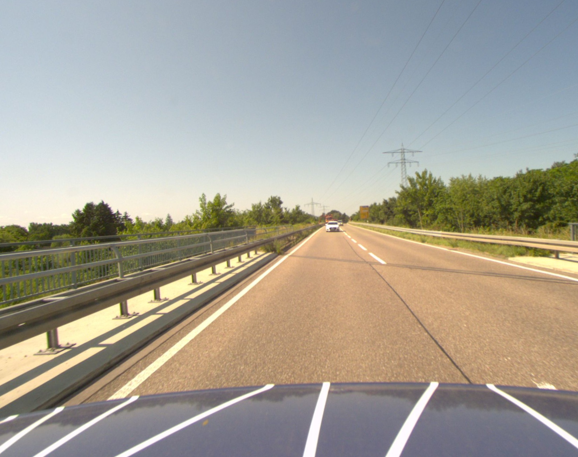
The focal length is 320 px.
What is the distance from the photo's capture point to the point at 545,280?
770 centimetres

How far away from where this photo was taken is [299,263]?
12.4 meters

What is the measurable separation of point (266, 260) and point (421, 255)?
7236mm

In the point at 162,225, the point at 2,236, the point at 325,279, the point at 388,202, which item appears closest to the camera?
the point at 325,279

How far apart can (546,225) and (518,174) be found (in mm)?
7726

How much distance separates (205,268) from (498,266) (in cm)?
965

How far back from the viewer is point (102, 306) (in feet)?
14.9

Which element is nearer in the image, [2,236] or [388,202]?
[388,202]

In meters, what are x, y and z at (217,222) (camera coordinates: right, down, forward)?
(-5.99, -0.51, 28.72)

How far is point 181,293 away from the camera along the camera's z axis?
7835mm

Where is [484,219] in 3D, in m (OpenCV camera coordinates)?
(20.38, -0.89, 30.90)

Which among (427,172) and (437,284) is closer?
(437,284)

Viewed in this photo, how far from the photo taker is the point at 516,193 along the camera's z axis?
87.9 ft

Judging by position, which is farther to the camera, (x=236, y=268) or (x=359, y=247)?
(x=359, y=247)

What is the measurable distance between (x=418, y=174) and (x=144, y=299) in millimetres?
41043

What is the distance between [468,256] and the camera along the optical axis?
44.1 feet

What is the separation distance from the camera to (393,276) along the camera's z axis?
9.18 m

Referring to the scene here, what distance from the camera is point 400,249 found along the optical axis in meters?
18.2

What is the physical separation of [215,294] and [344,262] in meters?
6.96

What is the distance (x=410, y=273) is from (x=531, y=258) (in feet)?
13.8

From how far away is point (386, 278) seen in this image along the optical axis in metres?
8.94

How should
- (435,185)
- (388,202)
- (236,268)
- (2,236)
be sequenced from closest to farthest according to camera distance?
(236,268)
(435,185)
(388,202)
(2,236)

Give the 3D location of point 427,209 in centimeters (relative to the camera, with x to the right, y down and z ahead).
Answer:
(1864, -248, 4070)
